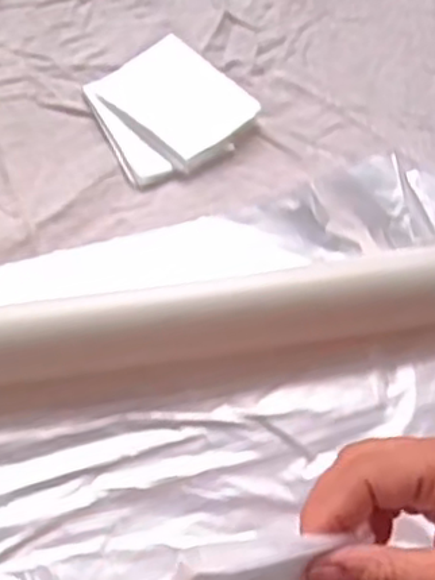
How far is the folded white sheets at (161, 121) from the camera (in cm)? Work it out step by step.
Endpoints: (125, 178), (256, 98)
Real span ≈ 9.3 cm
Span in pixels = √((256 − 125)² + (178 − 98)²) = 153 px
Focal length ≈ 800 px
Distance = focal length × real span ÷ span in pixels = 800 × 9.3 ÷ 153 = 48.6 cm
